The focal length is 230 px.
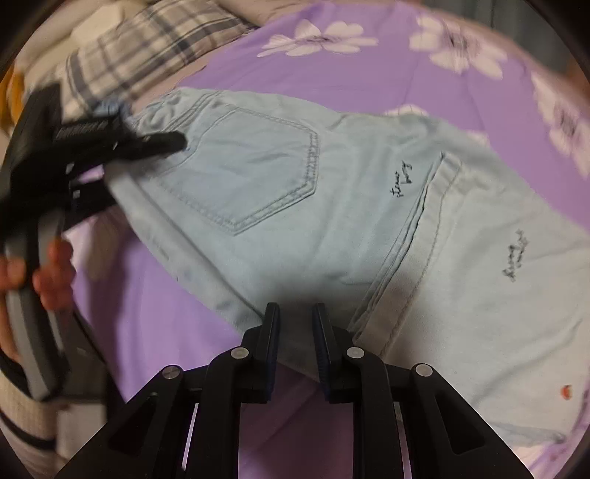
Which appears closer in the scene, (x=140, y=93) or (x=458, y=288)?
(x=458, y=288)

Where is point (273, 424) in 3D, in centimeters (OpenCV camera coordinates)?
(-1.2, 9.7, 10.0)

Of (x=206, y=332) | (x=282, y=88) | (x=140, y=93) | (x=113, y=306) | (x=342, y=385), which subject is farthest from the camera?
(x=140, y=93)

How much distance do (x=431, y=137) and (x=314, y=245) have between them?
142 millimetres

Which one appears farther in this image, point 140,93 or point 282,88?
point 140,93

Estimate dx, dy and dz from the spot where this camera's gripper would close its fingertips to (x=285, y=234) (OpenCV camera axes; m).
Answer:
(-0.007, -0.047, 0.014)

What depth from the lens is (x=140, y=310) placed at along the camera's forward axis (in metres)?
0.14

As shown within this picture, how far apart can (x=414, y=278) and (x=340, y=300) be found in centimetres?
4.5

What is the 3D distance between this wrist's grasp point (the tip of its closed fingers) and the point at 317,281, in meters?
0.02

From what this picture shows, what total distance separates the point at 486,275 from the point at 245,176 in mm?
188

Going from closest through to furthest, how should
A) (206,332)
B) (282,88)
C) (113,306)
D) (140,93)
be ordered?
(206,332)
(113,306)
(282,88)
(140,93)

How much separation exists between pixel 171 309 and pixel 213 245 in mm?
56

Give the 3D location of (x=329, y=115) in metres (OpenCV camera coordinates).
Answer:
(0.033, -0.132, 0.191)

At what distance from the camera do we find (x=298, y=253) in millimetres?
137

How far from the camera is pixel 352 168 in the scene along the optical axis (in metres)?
0.15

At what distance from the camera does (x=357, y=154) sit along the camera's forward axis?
0.525 feet

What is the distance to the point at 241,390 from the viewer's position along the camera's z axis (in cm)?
6.2

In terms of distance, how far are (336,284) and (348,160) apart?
0.10 metres

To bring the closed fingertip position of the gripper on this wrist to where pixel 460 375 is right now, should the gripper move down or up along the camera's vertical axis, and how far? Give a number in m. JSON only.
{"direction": "down", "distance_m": 0.034}

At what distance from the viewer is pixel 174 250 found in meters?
0.14

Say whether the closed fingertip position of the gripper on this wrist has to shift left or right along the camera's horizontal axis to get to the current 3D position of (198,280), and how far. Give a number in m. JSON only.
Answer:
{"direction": "left", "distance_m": 0.062}

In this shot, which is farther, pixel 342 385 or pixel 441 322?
pixel 441 322

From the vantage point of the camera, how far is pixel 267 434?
0.10 m

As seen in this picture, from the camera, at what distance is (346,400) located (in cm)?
6.4

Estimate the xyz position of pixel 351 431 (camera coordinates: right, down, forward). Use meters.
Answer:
(0.030, 0.097, 0.092)

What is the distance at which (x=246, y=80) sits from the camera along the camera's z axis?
278 mm

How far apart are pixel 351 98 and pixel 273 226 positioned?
0.618 feet
